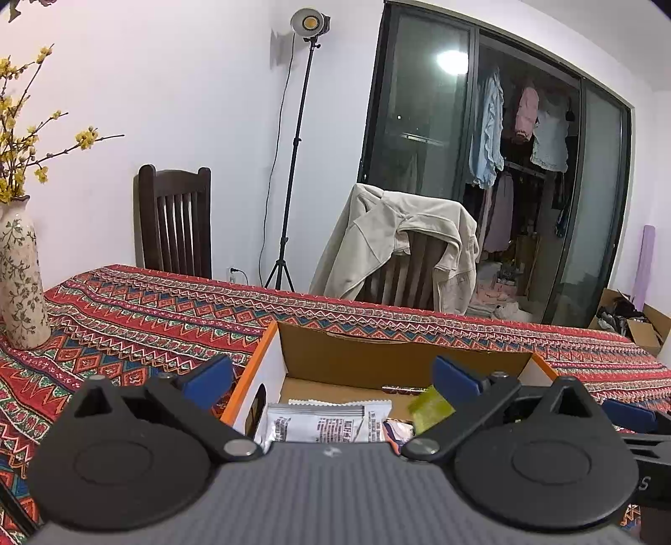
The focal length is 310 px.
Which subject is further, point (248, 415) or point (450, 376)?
point (248, 415)

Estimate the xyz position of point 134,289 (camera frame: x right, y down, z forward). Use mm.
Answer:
(-368, 19, 500)

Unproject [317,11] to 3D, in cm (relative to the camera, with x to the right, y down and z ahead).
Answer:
(-8.0, -141.9, 120.6)

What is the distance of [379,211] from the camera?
3.570 ft

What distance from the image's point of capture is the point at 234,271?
148.8cm

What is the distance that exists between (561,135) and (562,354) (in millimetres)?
2929

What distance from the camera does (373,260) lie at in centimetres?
109.9

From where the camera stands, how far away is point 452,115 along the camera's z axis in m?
1.745

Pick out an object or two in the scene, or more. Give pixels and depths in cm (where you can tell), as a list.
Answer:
- silver-white packet [327, 425]: 17.4 cm
- orange-edged cardboard box [377, 356]: 33.8 cm
- light stand [293, 167]: 163.5 cm
- dark wooden chair [176, 221]: 84.0 cm
- green bar [432, 409]
- flowered vase [21, 276]

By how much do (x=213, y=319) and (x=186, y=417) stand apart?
1.346 feet

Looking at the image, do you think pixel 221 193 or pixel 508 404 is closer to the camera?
pixel 508 404

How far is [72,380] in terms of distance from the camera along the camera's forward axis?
24.3 centimetres

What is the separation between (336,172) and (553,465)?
1810 millimetres

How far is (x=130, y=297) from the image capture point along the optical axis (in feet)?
1.528

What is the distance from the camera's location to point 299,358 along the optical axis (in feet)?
1.128

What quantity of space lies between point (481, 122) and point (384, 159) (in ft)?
3.485

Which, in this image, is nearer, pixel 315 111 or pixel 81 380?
pixel 81 380

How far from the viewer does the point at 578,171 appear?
1728 mm
